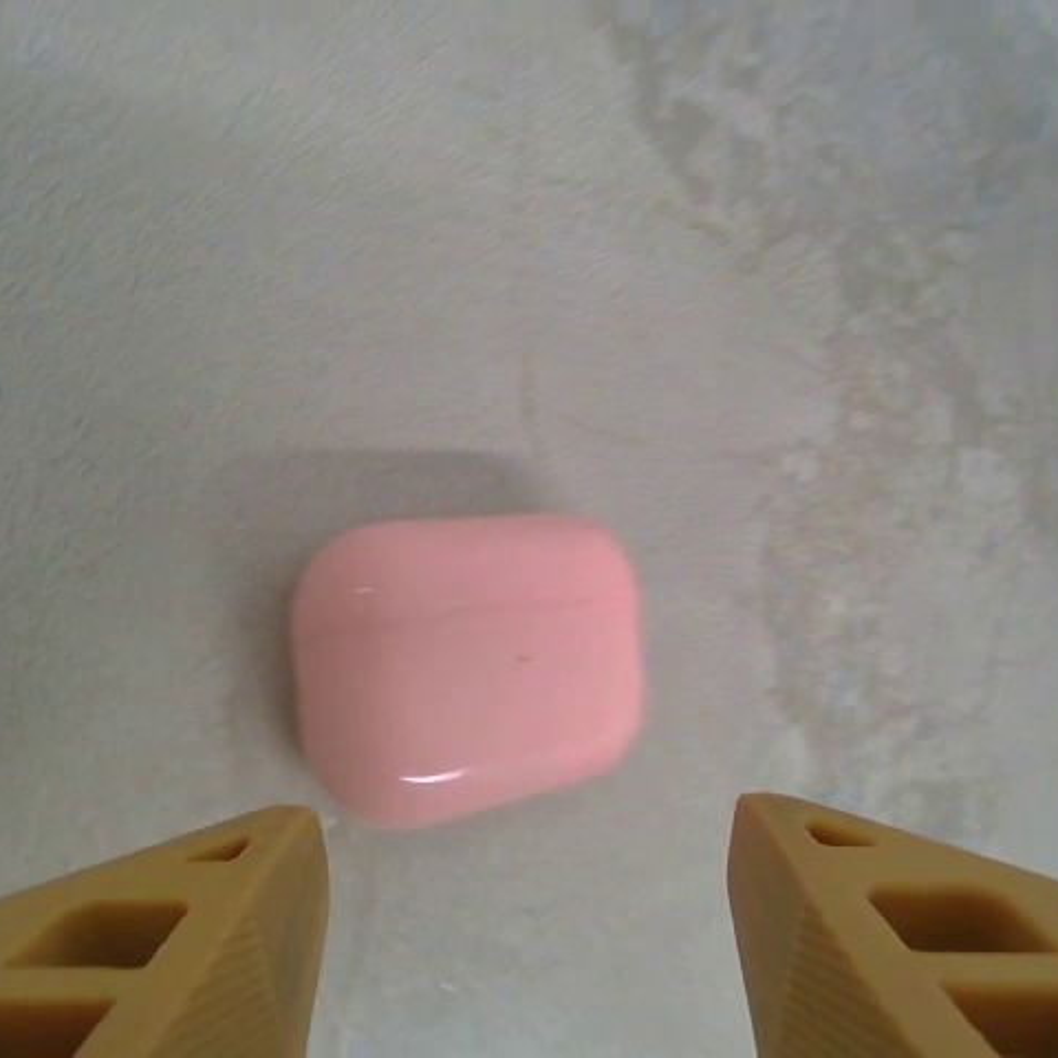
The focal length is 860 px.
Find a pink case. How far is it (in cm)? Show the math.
Position in the image: (466, 649)
Endpoints: (457, 521), (478, 809)
Apparent size = √((478 − 457)² + (809 − 521)²) = 289 px
Actual size ≈ 4.3 cm
Distance = focal length × actual size / apparent size = 860 × 4.3 / 289 = 12.8 cm
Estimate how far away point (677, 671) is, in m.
0.178
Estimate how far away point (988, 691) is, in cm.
25.2
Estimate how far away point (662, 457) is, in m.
0.182
